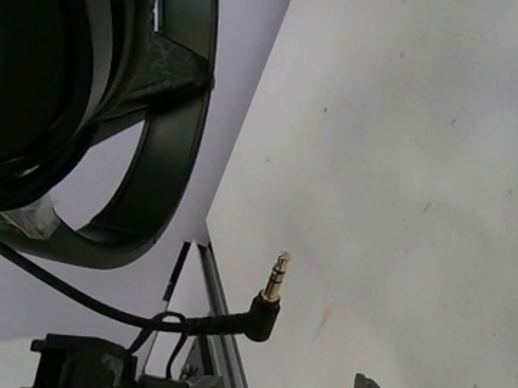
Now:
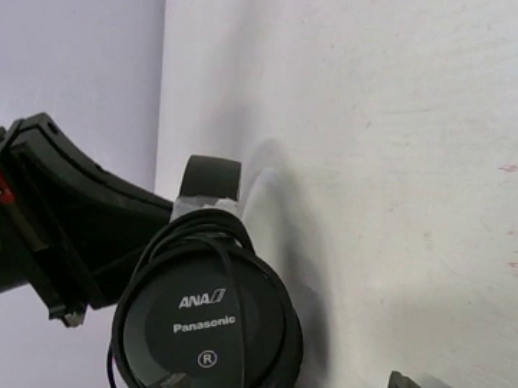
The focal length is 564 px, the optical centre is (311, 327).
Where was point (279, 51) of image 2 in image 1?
out of view
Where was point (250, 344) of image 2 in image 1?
moved
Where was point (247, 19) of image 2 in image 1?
out of view
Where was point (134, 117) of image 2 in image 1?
out of view
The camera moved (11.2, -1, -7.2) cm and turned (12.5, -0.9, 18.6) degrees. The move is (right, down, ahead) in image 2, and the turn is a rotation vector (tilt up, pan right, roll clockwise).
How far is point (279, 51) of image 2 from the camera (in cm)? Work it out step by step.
Match in image 1: out of view, so can't triangulate
Depth ≈ 26.8 cm
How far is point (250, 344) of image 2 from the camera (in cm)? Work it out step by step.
Match in image 1: it moved, so can't triangulate
Depth ≈ 19.8 cm
